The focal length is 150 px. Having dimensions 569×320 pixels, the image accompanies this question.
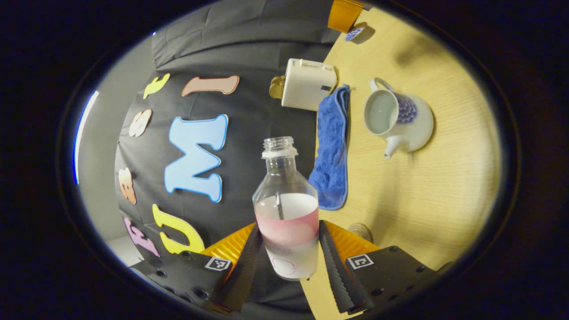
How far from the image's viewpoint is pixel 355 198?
25.5cm

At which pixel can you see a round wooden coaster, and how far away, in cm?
(360, 231), 20.5 cm

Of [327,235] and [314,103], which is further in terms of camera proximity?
[314,103]

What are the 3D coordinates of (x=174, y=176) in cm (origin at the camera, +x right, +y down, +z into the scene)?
(-45.8, 6.6, 45.4)

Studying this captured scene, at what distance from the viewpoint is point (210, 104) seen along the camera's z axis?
446 mm

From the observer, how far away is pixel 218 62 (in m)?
0.378

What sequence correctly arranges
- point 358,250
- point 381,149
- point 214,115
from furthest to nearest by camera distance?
1. point 214,115
2. point 381,149
3. point 358,250

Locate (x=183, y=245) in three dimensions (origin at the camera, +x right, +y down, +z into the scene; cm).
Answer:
(-48.2, 45.1, 43.1)

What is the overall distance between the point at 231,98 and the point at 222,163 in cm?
27.5

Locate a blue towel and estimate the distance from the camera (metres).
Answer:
[331,151], 0.344 metres

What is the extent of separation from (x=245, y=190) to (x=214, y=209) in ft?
0.507

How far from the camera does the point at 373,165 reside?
0.721 feet

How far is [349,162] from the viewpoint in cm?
29.4

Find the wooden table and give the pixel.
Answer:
[422,200]

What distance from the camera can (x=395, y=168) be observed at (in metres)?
0.165

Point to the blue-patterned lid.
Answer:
(355, 34)

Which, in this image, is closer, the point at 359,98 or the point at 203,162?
the point at 359,98

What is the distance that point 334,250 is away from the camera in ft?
0.262

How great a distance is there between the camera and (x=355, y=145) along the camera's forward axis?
0.279 metres

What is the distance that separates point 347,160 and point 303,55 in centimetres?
48.4

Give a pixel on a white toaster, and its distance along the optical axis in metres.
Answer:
(307, 84), 0.346 metres

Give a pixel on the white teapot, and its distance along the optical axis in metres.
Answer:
(400, 120), 0.098 metres

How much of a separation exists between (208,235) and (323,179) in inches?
20.57
